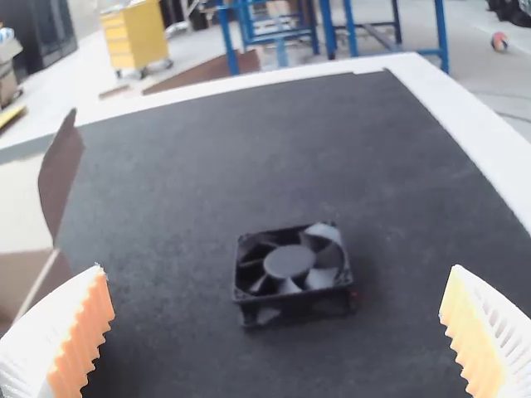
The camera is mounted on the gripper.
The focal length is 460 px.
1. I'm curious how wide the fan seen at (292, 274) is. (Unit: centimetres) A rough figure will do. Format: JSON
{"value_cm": 9}
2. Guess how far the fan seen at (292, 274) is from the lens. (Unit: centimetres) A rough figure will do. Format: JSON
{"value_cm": 36}
